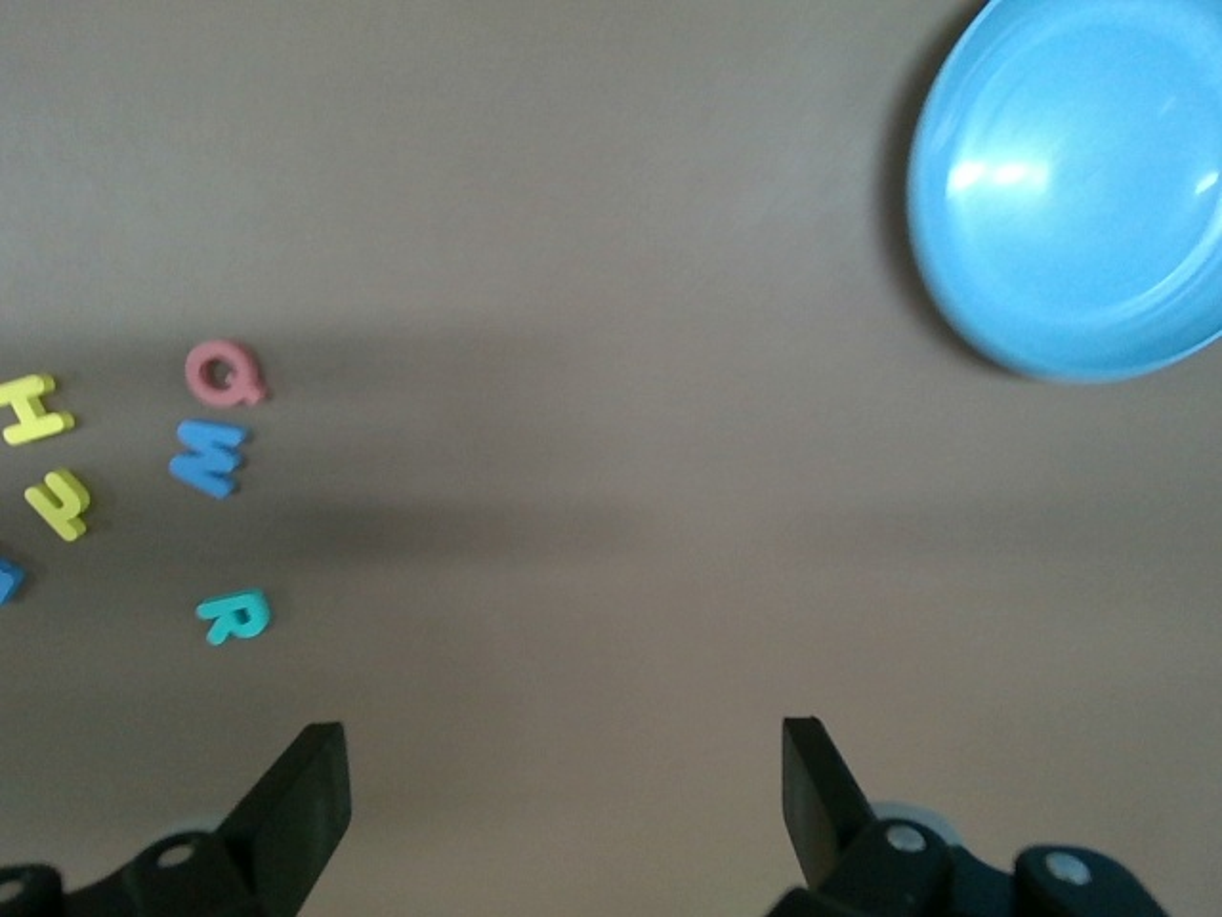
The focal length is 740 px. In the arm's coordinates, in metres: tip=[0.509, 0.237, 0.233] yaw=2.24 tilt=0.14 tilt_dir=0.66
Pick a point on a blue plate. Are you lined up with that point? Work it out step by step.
Blue plate: pixel (1066, 163)
Where the gripper would land: (590, 461)
Offset right in the image ≈ 0.233 m
Offset up in the image ≈ 0.147 m
Image right, in the arm's axes = (cos(yaw), sin(yaw)) = (cos(2.24), sin(2.24)) = (-0.620, 0.784)
Image up, in the arm's axes = (-sin(yaw), cos(yaw)) = (-0.784, -0.620)
Move = offset right × image right + offset up × image up = 0.233 × (-0.620, 0.784) + 0.147 × (-0.784, -0.620) = (-0.260, 0.092) m
Goal = tip + move = (0.509, 0.237) + (-0.260, 0.092) = (0.249, 0.329) m
Distance to move = √((-0.260)² + 0.092²) = 0.276 m
Lined up (within 0.02 m)? 0.276 ≥ 0.02, so no
